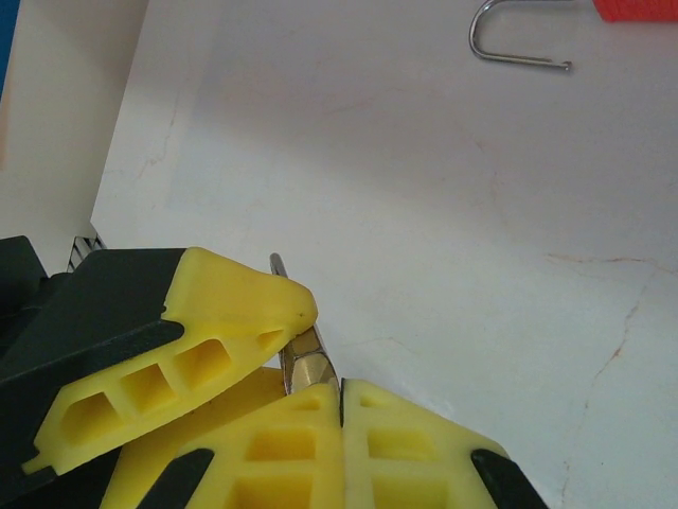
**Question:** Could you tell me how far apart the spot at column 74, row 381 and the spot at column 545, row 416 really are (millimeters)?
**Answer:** 166

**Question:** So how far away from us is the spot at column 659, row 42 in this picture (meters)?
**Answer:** 0.155

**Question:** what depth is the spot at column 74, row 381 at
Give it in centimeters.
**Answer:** 8.0

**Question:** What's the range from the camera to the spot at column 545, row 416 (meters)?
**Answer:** 0.167

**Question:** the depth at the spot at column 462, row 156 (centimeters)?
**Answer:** 20.7

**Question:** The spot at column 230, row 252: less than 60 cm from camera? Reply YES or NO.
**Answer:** YES

